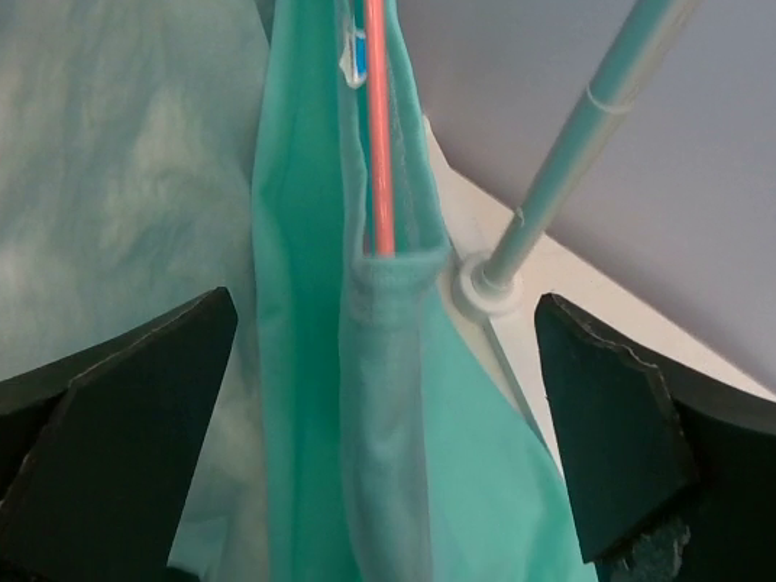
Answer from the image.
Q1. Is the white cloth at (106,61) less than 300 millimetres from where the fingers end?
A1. Yep

